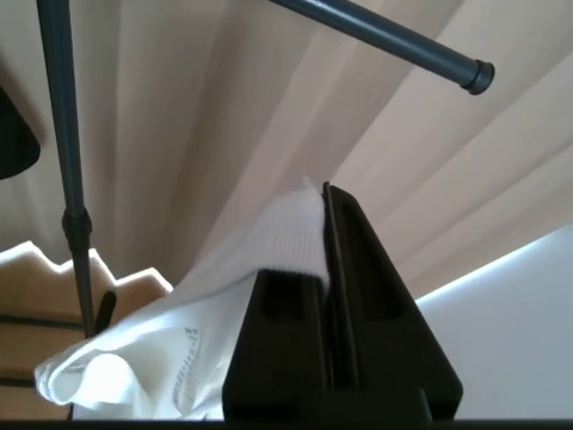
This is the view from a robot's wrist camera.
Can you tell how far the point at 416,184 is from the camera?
31.3 inches
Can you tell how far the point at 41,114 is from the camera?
26.9 inches
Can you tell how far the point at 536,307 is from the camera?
37.0 inches
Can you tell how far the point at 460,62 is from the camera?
10.9 inches
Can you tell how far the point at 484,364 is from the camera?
41.2 inches
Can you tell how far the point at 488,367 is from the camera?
40.5 inches
